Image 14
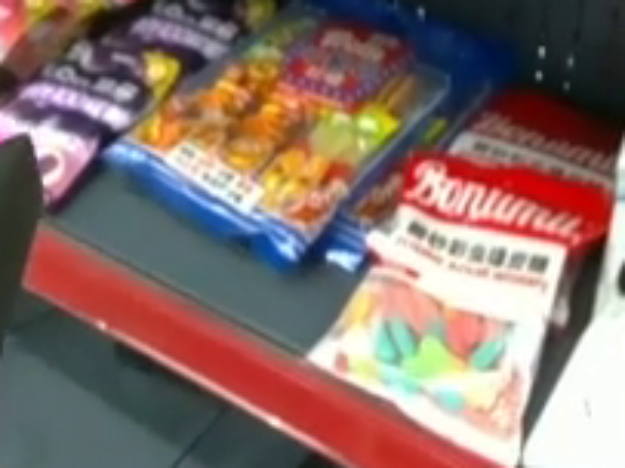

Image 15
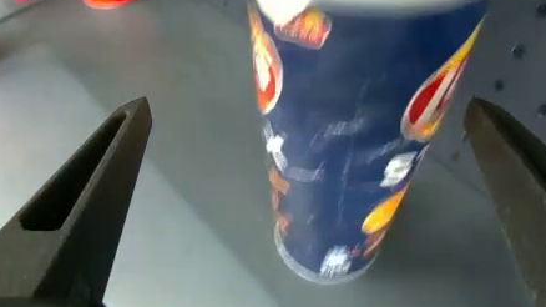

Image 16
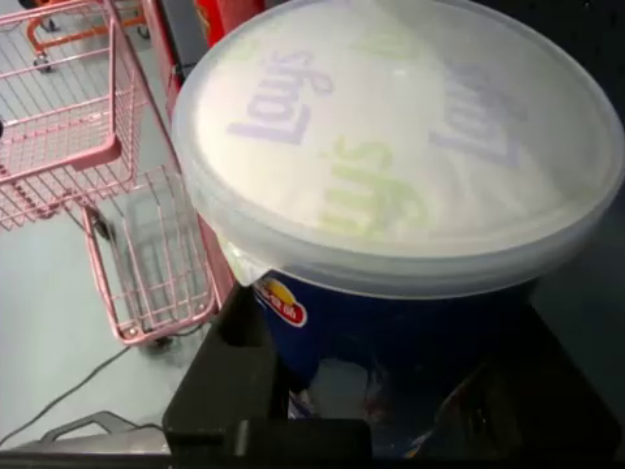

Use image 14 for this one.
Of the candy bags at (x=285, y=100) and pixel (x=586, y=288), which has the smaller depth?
pixel (x=586, y=288)

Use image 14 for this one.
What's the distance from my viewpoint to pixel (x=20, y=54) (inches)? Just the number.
30.0

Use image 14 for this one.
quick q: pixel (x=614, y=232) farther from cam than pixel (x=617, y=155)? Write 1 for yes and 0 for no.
0

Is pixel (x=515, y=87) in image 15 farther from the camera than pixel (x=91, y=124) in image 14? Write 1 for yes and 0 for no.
0

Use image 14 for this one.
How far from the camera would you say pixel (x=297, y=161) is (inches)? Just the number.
25.3

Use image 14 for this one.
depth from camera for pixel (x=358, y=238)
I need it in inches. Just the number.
24.5

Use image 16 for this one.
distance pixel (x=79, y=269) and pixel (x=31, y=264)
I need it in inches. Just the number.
6.7

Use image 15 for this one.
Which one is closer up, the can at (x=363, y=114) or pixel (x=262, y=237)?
can at (x=363, y=114)

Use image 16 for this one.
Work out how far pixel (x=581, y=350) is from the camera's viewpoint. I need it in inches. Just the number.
10.5

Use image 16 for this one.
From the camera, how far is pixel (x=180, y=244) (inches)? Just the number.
56.4

